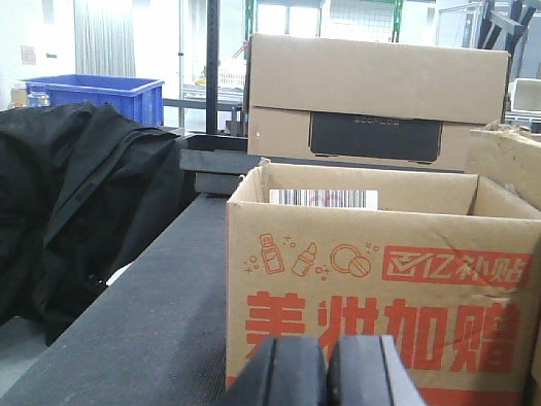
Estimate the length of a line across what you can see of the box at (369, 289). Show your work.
Actual size ≈ 19.8 cm
Endpoints: (228, 270), (537, 313)
Apparent size = √((537 - 228)² + (313 - 270)²) = 312 px
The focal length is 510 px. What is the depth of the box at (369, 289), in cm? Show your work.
Distance = focal length · actual size / apparent size = 510 · 19.8 / 312 = 32.4 cm
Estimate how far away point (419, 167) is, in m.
0.93
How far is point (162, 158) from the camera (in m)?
1.06
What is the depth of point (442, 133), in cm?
92.3
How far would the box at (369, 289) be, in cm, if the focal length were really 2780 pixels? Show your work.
Distance = focal length · actual size / apparent size = 2780 · 19.8 / 312 = 176.4 cm
